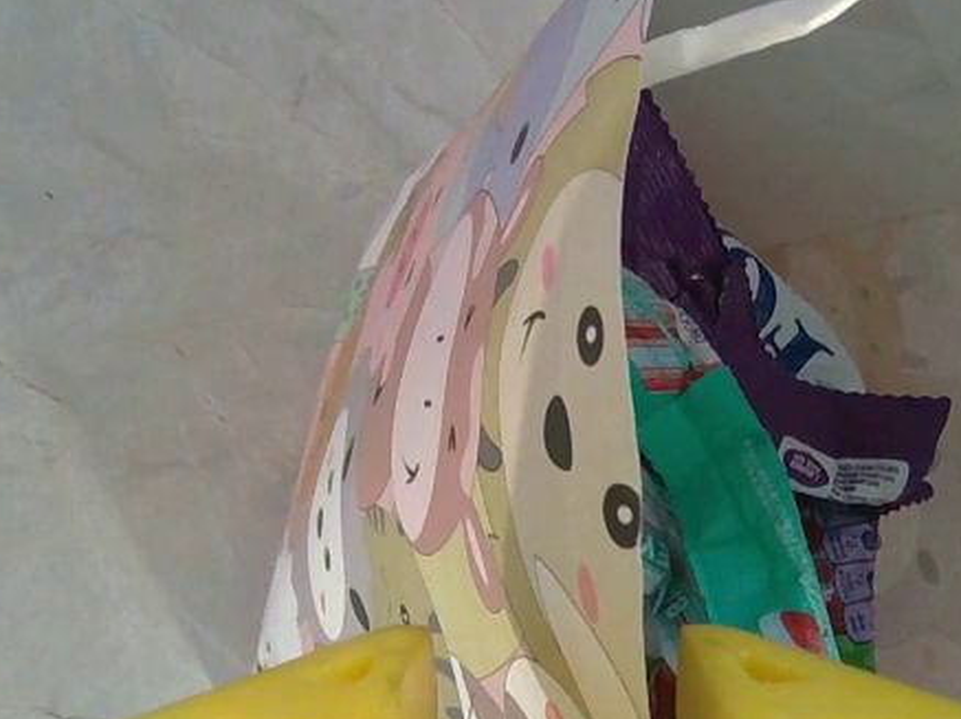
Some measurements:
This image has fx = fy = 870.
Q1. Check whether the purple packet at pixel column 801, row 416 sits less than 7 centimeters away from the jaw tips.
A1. no

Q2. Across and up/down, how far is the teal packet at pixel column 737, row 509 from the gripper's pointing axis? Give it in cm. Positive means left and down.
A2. -3.3, 2.1

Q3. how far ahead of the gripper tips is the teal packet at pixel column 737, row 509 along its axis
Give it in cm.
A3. 5.7

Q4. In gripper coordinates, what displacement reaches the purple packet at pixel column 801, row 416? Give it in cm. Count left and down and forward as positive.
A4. -5.6, 2.8, 10.0

